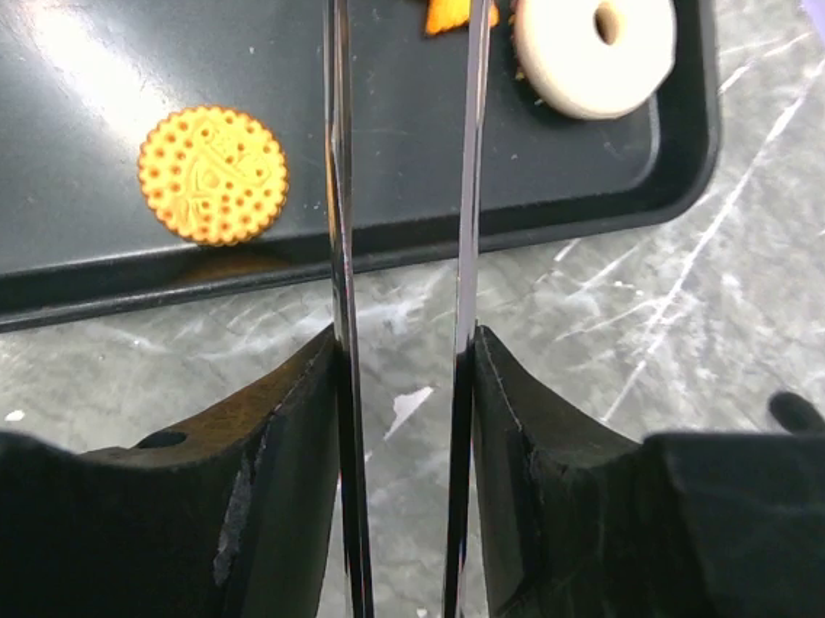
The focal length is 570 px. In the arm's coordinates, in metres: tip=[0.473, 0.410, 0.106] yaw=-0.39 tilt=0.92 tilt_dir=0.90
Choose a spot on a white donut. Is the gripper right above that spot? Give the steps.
White donut: pixel (594, 12)
Going straight down, the gripper lands at: (349, 313)
Gap right in the picture ≈ 0.092 m
Gap up in the picture ≈ 0.120 m
Picture right, in the arm's axes = (cos(yaw), sin(yaw)) = (cos(-0.39), sin(-0.39)) = (0.925, -0.380)
Picture up, in the arm's axes = (-sin(yaw), cos(yaw)) = (0.380, 0.925)
Move = gap right × picture right + gap up × picture up = 0.092 × (0.925, -0.380) + 0.120 × (0.380, 0.925) = (0.131, 0.076) m
New position = tip + move = (0.473, 0.410) + (0.131, 0.076) = (0.604, 0.486) m
Distance to move = √(0.131² + 0.076²) = 0.151 m
Lined up (within 0.02 m)? 0.151 ≥ 0.02, so no
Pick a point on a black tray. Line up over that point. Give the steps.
Black tray: pixel (93, 26)
Going straight down, the gripper lands at: (349, 313)
Gap right in the picture ≈ -0.087 m
Gap up in the picture ≈ 0.097 m
Picture right, in the arm's axes = (cos(yaw), sin(yaw)) = (cos(-0.39), sin(-0.39)) = (0.925, -0.380)
Picture up, in the arm's axes = (-sin(yaw), cos(yaw)) = (0.380, 0.925)
Move = gap right × picture right + gap up × picture up = -0.087 × (0.925, -0.380) + 0.097 × (0.380, 0.925) = (-0.044, 0.123) m
New position = tip + move = (0.473, 0.410) + (-0.044, 0.123) = (0.429, 0.533) m
Distance to move = √((-0.044)² + 0.123²) = 0.131 m
Lined up before moving (within 0.02 m)? 0.131 ≥ 0.02, so no
